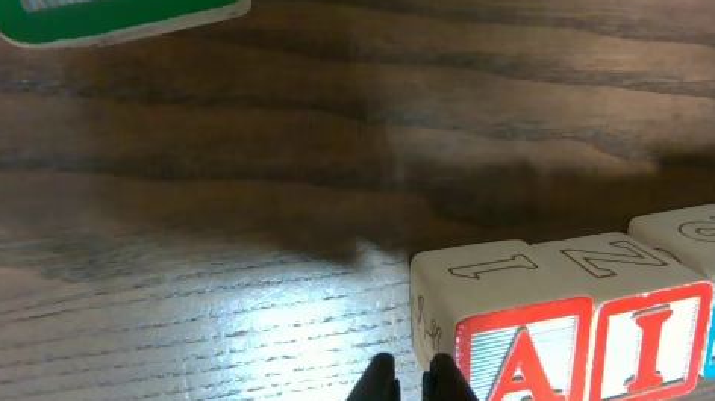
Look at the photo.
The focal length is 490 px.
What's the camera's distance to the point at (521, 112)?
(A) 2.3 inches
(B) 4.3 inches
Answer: B
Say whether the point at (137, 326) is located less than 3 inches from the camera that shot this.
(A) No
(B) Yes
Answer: A
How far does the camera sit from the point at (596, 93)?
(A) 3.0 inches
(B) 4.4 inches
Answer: B
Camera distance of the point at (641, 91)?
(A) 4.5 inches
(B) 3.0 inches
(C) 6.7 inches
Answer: A
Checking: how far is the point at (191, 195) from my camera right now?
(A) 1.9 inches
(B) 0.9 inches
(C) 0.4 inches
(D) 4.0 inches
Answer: D
